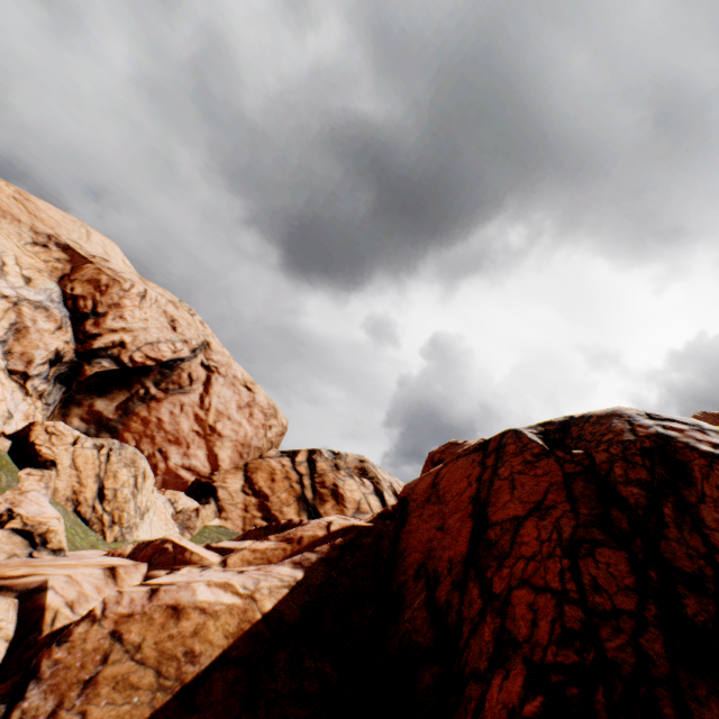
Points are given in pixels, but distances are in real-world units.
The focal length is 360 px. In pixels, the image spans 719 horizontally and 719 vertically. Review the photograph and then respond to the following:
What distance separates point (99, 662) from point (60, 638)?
125 centimetres

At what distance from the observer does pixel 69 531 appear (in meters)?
18.7

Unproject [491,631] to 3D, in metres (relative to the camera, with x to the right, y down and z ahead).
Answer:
(3.37, 6.96, 9.19)

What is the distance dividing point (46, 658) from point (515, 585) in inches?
452

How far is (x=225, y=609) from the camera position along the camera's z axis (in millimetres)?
10305

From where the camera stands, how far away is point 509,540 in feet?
35.6

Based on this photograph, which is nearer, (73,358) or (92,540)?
(92,540)

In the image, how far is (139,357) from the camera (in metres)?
33.9

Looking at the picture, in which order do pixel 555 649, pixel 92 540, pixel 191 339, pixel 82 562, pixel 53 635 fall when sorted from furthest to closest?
1. pixel 191 339
2. pixel 92 540
3. pixel 82 562
4. pixel 53 635
5. pixel 555 649

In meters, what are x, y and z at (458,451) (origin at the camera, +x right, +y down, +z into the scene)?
(5.19, 4.78, 18.78)

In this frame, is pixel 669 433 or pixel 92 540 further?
pixel 92 540

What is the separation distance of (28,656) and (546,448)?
54.8ft

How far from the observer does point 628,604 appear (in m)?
8.27

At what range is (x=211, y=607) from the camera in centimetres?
1019

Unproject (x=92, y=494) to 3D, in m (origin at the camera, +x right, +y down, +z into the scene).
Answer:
(-16.08, 8.16, 21.67)

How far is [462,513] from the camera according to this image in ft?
43.9

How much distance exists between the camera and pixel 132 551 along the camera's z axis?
17.3 m

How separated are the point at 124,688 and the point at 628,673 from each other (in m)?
11.0

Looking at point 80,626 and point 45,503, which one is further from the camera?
point 45,503

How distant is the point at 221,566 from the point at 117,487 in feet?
40.0

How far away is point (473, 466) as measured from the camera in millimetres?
15172

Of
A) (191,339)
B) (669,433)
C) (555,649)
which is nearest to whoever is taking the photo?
(555,649)

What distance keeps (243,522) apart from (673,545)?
3236cm
